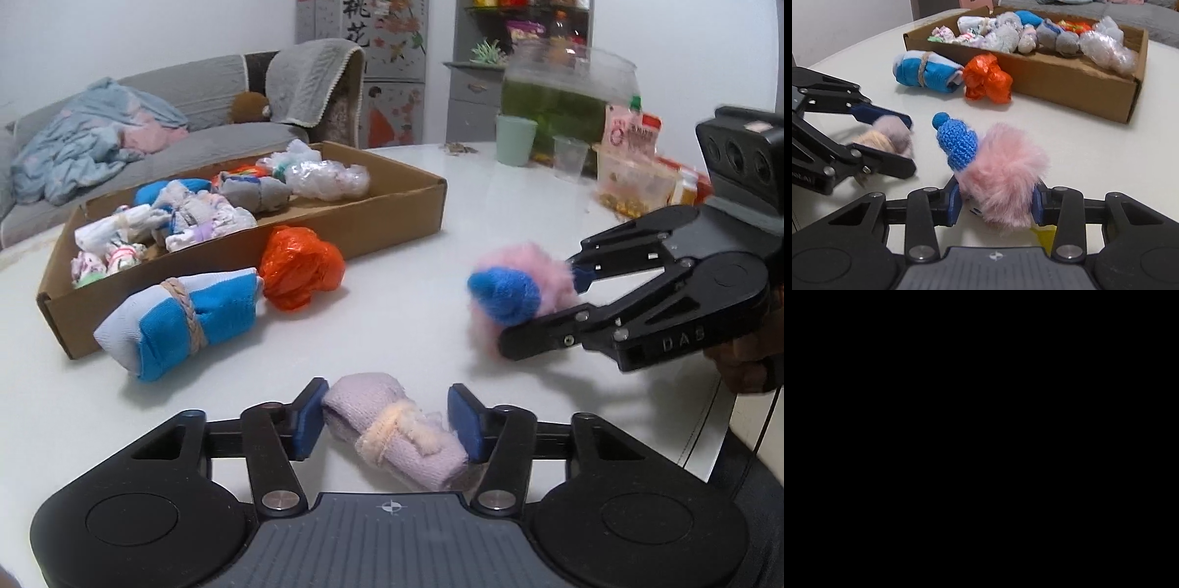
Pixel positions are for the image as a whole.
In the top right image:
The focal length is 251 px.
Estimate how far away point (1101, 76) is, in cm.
20.5
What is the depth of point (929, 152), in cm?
20.5
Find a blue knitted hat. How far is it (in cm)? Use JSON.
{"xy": [958, 142], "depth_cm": 12.9}
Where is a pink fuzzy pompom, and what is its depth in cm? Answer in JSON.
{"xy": [1008, 173], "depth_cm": 11.4}
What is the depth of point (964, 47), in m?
0.281
